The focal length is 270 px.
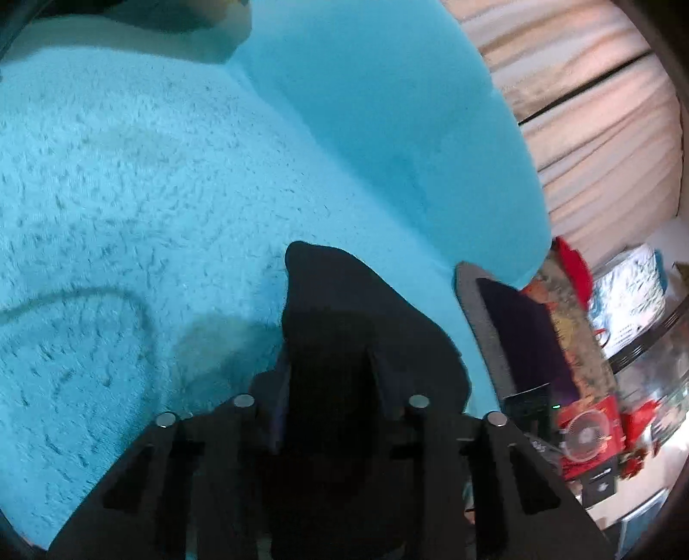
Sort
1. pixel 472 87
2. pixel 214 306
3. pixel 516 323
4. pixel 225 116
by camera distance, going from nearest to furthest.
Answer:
pixel 214 306 → pixel 225 116 → pixel 472 87 → pixel 516 323

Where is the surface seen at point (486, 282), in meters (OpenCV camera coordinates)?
(0.492, 0.001, 0.746)

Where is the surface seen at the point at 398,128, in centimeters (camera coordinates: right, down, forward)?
(14.4, -33.3, 49.6)

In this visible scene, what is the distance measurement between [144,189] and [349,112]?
18.62 inches

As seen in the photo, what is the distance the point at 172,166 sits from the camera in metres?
0.141

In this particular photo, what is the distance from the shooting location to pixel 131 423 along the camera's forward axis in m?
0.063

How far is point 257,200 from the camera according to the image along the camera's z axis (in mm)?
200

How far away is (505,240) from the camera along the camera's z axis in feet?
2.495

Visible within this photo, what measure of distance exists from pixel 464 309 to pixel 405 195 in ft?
1.270

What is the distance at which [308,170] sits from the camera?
337 mm

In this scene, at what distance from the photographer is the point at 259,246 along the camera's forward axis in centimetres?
17.1

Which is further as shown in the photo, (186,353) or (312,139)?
(312,139)

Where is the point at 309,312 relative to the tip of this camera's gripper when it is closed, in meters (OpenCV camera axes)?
(-0.012, -0.018, 0.009)

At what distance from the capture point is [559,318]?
2.584 ft

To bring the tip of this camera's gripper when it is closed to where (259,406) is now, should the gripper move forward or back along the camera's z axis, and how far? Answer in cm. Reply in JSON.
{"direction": "back", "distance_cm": 5.7}

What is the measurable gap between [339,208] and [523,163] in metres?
0.675

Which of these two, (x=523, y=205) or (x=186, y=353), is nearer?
(x=186, y=353)

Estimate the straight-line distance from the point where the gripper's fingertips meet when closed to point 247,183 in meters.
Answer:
0.152

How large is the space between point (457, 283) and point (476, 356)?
0.292 m

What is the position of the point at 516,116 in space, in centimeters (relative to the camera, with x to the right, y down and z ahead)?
(65.8, -58.7, 63.7)

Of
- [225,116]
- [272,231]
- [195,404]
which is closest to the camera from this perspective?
[195,404]

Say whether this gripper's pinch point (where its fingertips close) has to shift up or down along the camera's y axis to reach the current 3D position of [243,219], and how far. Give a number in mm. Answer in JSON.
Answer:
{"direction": "up", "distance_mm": 77}

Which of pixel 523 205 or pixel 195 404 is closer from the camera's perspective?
pixel 195 404

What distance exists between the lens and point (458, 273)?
0.789 m

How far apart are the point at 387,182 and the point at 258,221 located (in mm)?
468

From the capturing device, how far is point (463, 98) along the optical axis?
18.17 inches

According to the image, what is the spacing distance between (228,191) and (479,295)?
763 millimetres
